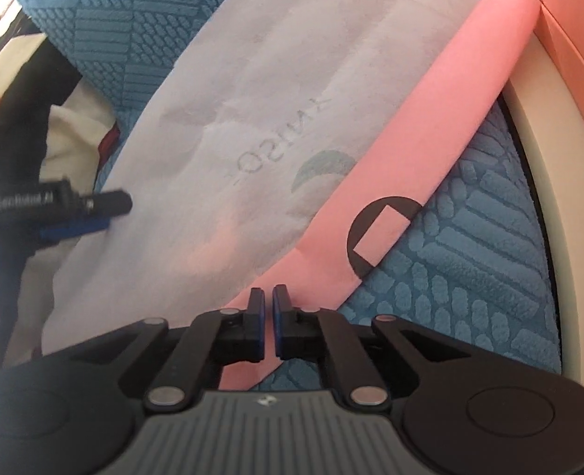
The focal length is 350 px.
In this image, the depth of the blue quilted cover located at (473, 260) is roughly 0.14 m.
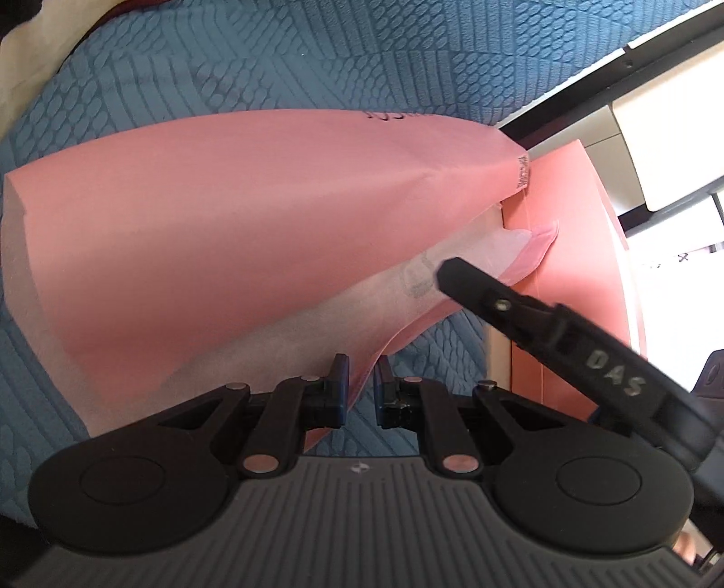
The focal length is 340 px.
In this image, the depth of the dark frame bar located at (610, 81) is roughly 0.25 m.
